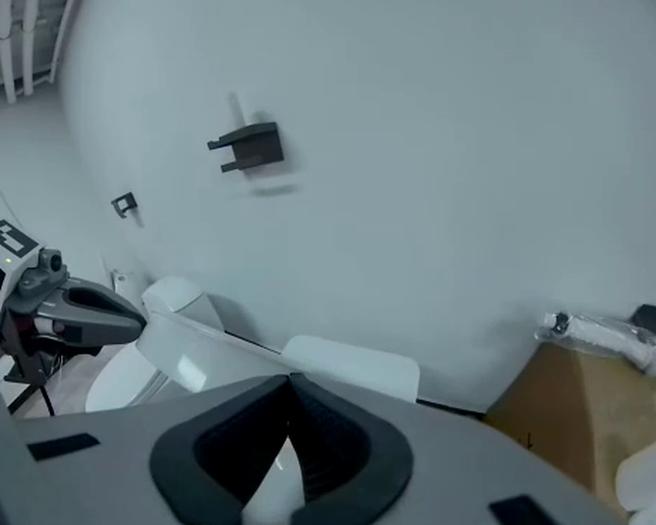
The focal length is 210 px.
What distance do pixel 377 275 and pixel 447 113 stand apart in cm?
41.2

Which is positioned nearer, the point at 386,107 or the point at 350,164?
the point at 386,107

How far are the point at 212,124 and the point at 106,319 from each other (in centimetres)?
63.5

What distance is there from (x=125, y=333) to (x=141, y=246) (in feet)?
5.49

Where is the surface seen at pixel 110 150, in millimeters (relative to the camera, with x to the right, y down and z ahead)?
(-1280, -717, 816)

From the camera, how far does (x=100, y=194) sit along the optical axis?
120.7 cm

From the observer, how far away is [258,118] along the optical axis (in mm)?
478

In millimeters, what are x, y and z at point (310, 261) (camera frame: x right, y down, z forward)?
(-52, -4, 667)

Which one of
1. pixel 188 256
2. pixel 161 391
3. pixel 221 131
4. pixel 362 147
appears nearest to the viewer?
pixel 362 147

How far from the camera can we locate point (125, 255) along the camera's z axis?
4.772 ft

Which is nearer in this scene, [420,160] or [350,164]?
[420,160]

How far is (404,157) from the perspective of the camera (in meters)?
0.42

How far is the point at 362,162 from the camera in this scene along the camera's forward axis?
459 mm

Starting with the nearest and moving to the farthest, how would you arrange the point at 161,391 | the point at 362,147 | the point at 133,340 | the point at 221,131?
1. the point at 133,340
2. the point at 362,147
3. the point at 221,131
4. the point at 161,391

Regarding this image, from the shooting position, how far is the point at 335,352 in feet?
2.00

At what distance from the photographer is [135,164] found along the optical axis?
2.565 ft

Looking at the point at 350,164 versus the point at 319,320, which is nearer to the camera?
the point at 350,164

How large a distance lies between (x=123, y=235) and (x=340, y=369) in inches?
82.21

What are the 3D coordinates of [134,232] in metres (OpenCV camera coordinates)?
(-1.428, -0.242, 1.207)

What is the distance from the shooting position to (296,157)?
19.91 inches

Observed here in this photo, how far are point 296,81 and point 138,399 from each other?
3.669 feet

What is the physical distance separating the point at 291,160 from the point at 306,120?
0.11 m

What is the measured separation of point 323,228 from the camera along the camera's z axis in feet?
1.93
